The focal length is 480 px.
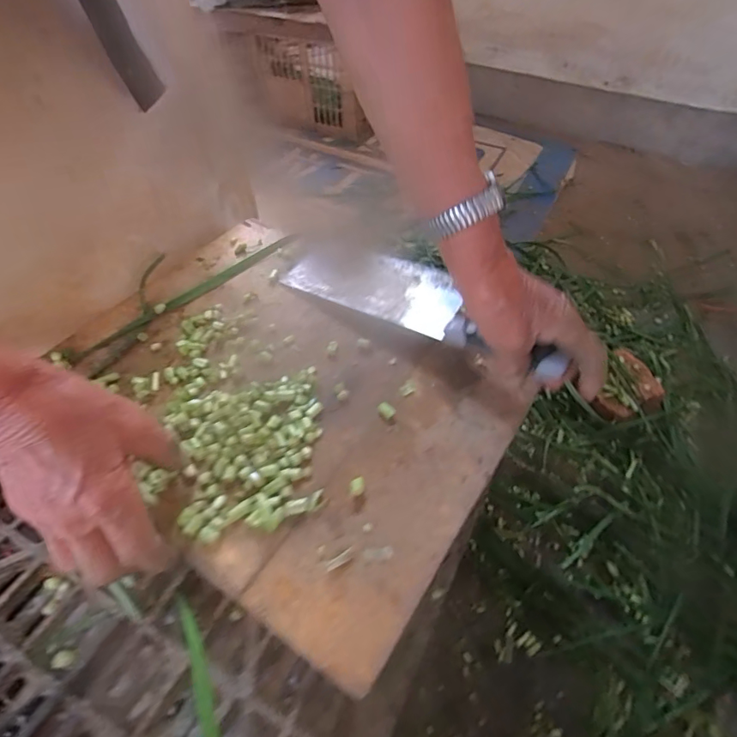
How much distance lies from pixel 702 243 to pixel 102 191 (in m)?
1.07

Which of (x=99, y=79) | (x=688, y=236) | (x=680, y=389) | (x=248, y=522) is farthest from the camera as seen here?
(x=688, y=236)

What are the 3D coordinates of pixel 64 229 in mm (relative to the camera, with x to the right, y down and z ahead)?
(-241, -113, 391)

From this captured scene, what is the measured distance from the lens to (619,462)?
0.67m

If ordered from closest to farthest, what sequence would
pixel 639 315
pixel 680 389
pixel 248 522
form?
1. pixel 248 522
2. pixel 680 389
3. pixel 639 315

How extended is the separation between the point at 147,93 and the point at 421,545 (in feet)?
1.35

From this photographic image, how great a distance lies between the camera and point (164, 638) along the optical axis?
0.32 metres

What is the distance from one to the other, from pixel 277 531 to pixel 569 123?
50.64 inches

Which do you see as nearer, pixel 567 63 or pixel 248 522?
pixel 248 522

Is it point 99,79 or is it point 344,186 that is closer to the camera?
point 99,79

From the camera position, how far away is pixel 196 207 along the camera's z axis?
517 millimetres

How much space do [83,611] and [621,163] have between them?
4.422 ft

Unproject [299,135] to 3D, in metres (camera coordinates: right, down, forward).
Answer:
(-0.181, -0.625, 1.242)

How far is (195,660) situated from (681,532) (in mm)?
584

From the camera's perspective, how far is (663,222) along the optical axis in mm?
1052

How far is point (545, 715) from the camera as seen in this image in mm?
507

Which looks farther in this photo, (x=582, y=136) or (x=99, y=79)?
(x=582, y=136)

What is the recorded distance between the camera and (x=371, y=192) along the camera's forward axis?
109.3 centimetres

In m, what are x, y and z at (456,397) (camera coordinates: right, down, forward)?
(0.074, 0.023, 0.396)

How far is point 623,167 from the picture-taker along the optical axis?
1146 millimetres

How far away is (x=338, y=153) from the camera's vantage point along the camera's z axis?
117.5 centimetres

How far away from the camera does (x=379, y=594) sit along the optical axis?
0.31 metres

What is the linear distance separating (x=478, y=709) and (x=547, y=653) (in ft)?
0.32
